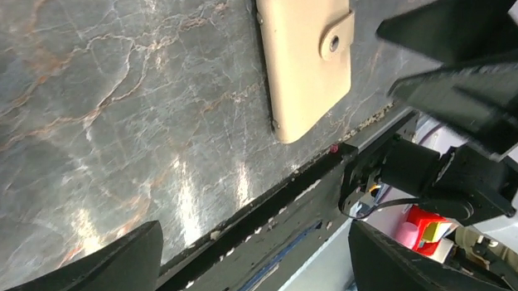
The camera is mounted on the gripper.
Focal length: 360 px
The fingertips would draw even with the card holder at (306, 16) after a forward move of 12.2 centimeters.
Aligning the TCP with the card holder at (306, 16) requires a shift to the right.
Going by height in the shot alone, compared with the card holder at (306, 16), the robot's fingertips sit lower.
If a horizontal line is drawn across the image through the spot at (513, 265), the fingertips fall above it.
